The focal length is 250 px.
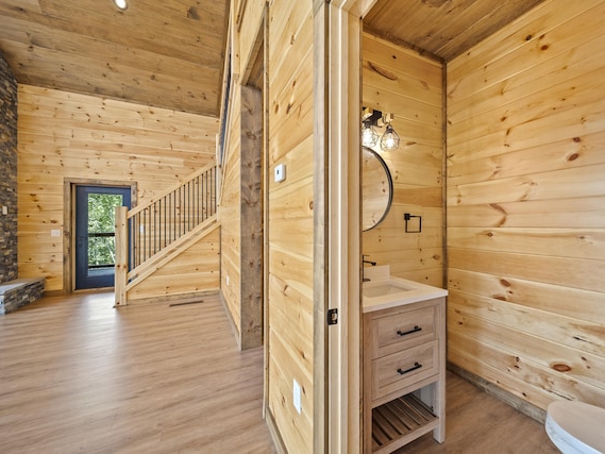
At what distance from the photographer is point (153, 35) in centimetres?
422

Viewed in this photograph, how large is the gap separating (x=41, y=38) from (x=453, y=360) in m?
7.05

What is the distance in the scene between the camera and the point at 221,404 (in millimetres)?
1798

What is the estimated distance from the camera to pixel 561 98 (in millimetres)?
1536

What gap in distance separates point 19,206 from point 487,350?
6.82 metres

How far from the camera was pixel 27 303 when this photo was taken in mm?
3954

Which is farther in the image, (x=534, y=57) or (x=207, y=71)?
(x=207, y=71)

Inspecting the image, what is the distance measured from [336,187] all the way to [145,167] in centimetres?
541

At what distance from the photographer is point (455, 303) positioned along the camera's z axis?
7.07 feet

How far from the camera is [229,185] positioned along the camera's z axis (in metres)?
3.60

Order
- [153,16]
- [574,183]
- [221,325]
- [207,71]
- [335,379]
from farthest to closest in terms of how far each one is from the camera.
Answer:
[207,71] → [153,16] → [221,325] → [574,183] → [335,379]

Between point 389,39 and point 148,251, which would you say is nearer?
point 389,39

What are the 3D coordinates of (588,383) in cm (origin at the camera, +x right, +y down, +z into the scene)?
(167, 91, 141)

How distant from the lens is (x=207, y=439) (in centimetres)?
151

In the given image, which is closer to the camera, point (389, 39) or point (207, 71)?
point (389, 39)

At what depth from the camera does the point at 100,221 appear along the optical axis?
16.4 feet

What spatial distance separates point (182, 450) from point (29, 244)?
509cm

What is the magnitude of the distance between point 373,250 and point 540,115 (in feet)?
4.69

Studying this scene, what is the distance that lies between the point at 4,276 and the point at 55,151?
2.19 meters

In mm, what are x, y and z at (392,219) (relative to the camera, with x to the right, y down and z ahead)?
(748, -61, 2036)

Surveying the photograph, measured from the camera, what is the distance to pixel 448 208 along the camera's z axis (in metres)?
2.21

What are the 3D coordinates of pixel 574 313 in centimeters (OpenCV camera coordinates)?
(165, 52, 147)

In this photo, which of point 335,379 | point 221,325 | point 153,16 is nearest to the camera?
point 335,379
